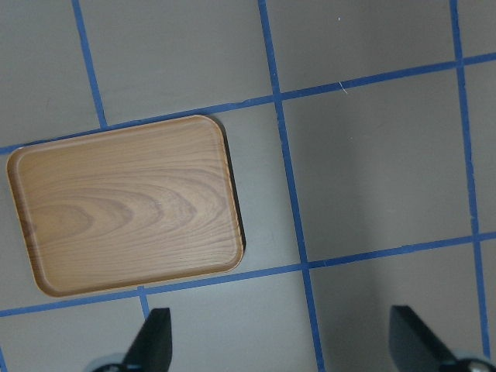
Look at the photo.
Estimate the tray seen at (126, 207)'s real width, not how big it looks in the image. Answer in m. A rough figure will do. approx. 0.31 m
